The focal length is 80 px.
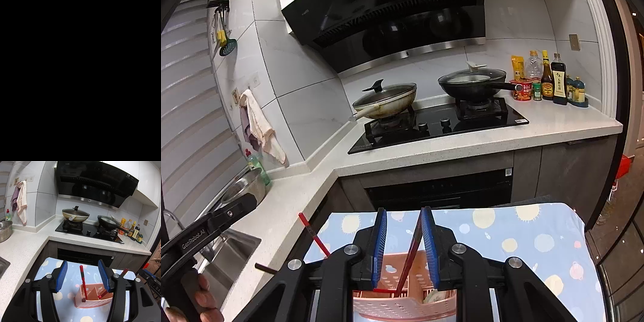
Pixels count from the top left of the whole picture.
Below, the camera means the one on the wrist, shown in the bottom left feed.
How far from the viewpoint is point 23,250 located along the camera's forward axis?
0.39 metres

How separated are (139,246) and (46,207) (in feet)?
4.21

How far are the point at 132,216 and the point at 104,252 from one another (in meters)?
0.96

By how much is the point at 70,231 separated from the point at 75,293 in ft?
1.91

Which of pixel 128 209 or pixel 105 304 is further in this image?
pixel 128 209

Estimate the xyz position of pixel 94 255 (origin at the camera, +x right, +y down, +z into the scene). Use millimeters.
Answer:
(137, 138, 733)

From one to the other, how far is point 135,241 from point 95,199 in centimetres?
85.8

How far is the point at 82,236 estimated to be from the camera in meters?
0.72

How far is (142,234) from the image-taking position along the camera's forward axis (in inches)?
37.64

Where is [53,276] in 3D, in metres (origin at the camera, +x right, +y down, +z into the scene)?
(-0.031, 0.040, 0.077)

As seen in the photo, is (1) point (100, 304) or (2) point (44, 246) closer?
(1) point (100, 304)

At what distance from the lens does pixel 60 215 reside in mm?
1096

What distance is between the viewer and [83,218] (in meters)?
0.77

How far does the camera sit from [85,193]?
85.0 cm

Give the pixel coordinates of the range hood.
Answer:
(94, 185)

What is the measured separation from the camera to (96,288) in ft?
0.82

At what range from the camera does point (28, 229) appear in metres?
0.57
